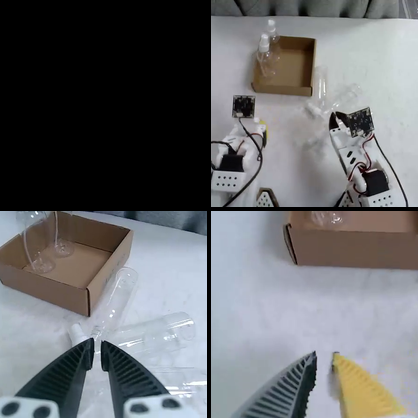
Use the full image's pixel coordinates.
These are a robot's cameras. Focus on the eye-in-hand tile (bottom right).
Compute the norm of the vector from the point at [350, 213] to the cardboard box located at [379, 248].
about 2.8 inches

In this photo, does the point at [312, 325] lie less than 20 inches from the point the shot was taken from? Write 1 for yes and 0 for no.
1

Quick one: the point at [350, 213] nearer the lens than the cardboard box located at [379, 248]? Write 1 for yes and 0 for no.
0

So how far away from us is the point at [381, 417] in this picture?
about 3.0 inches

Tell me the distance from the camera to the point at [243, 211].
about 9.7 inches

